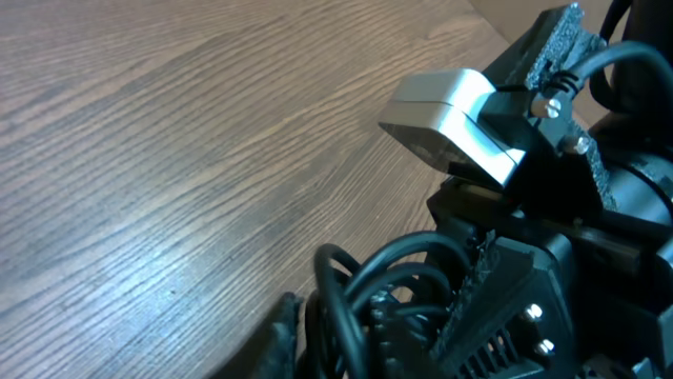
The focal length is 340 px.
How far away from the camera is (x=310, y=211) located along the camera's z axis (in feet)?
1.072

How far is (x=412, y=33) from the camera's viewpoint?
1.888 ft

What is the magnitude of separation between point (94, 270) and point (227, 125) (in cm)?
16.2

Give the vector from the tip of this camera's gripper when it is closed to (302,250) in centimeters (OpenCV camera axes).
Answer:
(-3.0, 1.9, 20.9)

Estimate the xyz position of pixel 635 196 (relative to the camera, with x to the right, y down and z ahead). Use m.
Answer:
(0.119, 0.002, 0.135)

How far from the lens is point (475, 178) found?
0.130 meters

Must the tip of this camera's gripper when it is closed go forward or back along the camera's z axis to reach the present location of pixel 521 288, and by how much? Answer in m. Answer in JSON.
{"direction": "forward", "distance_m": 0.017}

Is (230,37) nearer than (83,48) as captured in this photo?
No

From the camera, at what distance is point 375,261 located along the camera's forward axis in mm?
113

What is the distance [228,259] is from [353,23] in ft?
1.307

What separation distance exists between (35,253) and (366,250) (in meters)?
0.253

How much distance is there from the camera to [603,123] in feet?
0.532

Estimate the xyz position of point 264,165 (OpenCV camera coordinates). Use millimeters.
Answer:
(-69, -23, 326)

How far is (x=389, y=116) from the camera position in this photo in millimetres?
130

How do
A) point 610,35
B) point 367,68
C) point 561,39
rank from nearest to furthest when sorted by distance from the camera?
point 561,39 → point 610,35 → point 367,68

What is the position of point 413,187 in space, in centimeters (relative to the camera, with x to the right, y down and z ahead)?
(9.1, -0.3, 40.6)

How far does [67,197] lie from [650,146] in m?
0.339

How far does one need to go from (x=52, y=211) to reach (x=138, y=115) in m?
0.101

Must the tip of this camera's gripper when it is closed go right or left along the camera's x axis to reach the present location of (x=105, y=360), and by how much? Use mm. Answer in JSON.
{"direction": "left", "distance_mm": 143}

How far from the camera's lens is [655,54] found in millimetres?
121

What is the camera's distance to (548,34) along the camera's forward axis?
0.331 ft

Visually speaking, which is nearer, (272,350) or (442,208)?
(272,350)

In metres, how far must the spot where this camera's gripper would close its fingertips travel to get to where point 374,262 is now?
0.024

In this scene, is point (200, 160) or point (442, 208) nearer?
point (442, 208)

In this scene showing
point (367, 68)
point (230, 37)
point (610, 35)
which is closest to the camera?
point (610, 35)

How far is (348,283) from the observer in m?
0.103

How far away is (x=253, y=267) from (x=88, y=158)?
0.151 metres
